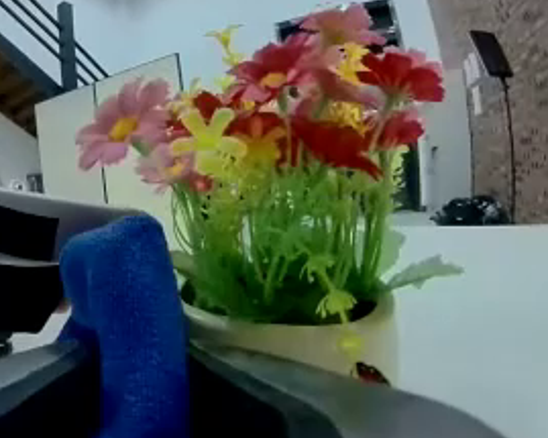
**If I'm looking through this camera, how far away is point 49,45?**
That's 2.73 metres.

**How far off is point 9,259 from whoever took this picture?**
Close to 0.09 metres.

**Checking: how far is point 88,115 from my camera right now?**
Its depth is about 2.34 metres.

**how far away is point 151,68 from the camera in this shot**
I'd say 2.14 metres.

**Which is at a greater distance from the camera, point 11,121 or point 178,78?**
Point 11,121 is deeper.

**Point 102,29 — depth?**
About 4.53 metres from the camera.

